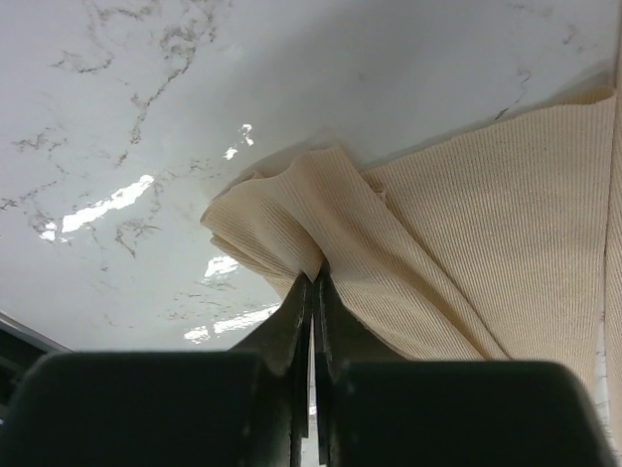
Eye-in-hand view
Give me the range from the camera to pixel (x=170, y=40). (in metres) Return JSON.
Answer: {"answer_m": 0.095}
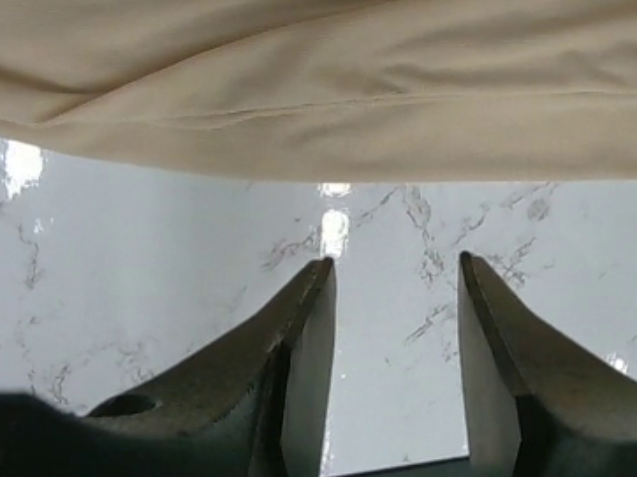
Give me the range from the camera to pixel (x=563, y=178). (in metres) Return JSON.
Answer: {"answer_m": 0.330}
